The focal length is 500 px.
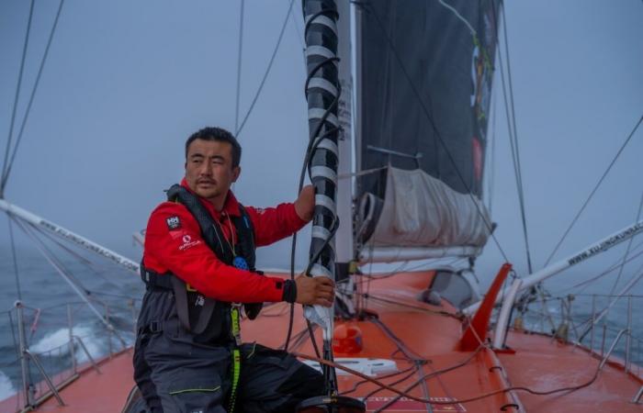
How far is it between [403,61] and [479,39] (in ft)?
7.12

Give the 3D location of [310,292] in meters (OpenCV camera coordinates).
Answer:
(-0.04, 0.28, 1.64)

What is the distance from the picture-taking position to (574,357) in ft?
13.4

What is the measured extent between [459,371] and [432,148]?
300cm

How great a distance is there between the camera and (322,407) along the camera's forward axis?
1.65 meters

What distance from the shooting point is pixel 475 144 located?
22.9ft

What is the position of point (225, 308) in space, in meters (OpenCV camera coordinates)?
(-0.33, 0.36, 1.75)

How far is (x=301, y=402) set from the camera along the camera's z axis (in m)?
1.70

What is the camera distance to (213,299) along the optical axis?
65.9 inches

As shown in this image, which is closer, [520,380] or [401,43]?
[520,380]

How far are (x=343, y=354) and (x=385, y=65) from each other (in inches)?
113

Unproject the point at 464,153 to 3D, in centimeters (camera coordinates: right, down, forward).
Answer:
(184, -68, 648)

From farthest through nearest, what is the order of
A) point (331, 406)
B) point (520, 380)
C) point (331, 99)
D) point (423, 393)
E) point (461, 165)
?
point (461, 165) → point (520, 380) → point (423, 393) → point (331, 99) → point (331, 406)

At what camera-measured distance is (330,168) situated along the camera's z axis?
1936 mm

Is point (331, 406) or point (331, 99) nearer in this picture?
point (331, 406)

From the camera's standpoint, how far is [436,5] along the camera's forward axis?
5.53 meters

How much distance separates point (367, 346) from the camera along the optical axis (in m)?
3.76

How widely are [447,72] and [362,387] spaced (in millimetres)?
4153

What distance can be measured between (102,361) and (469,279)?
5468 mm

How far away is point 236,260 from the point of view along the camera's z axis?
1799mm

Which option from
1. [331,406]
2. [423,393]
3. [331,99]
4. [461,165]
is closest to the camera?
[331,406]

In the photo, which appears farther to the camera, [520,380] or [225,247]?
[520,380]

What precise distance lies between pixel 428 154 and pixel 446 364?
2796 mm
